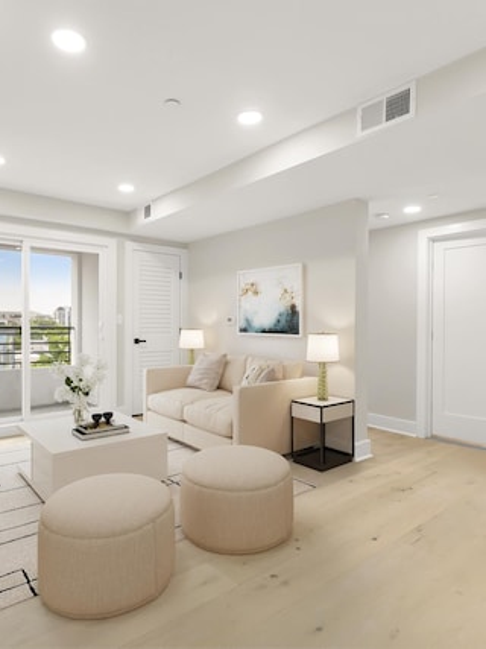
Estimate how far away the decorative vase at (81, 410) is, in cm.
321.0
